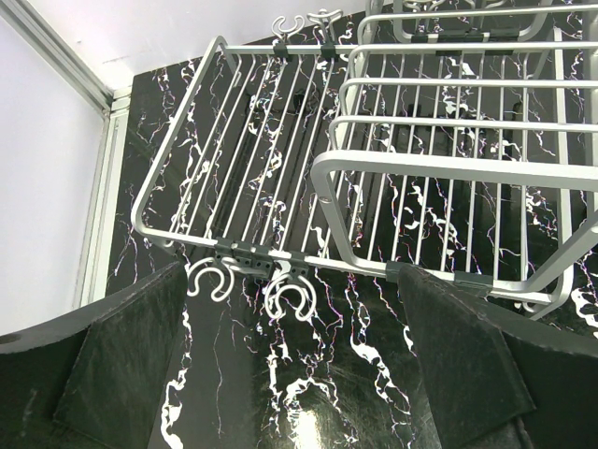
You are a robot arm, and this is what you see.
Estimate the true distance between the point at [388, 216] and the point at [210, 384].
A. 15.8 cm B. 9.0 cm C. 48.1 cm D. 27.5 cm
D
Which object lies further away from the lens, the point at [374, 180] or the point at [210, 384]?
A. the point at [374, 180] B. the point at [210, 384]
A
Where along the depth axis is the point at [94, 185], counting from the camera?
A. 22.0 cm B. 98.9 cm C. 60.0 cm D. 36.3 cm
C
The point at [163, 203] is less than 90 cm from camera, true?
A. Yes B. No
A
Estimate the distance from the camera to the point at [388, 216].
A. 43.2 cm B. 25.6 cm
A
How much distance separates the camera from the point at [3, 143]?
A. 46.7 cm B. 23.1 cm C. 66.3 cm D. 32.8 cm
A
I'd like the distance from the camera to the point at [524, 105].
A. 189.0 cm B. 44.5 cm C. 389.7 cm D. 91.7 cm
B
